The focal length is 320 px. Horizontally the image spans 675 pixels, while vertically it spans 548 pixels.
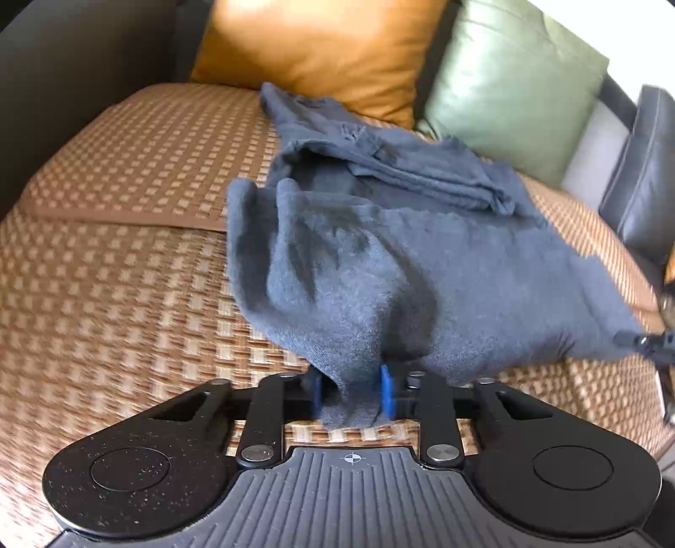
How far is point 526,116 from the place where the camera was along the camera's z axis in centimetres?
48.2

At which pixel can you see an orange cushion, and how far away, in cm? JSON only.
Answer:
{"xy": [321, 47], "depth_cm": 39.5}

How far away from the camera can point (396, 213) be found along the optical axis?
0.240 metres

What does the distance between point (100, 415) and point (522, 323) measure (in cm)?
27.6

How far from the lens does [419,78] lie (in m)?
0.473

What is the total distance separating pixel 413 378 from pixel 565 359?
0.214 m

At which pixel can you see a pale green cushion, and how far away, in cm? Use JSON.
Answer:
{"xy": [515, 80], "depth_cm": 43.0}

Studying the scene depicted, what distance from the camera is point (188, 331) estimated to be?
0.169m

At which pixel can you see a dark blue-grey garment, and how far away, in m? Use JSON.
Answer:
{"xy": [380, 236], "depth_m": 0.218}

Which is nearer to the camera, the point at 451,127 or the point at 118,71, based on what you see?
the point at 118,71

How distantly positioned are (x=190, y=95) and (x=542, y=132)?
0.655 meters

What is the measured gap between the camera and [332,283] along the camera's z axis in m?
0.174

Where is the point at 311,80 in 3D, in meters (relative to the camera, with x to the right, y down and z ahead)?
(-0.060, -0.341, 0.442)

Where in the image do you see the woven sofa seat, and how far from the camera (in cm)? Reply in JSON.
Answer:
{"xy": [127, 274], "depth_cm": 17.5}

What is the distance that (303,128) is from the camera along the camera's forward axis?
300mm

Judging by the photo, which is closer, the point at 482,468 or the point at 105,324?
the point at 482,468

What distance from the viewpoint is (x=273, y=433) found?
0.067 m

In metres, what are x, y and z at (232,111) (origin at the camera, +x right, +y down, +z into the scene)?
(-0.154, -0.236, 0.361)

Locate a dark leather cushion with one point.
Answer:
[646,169]

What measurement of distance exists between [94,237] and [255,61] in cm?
41.0

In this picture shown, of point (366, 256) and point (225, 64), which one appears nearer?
point (366, 256)

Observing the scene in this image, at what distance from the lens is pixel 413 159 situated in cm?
32.5
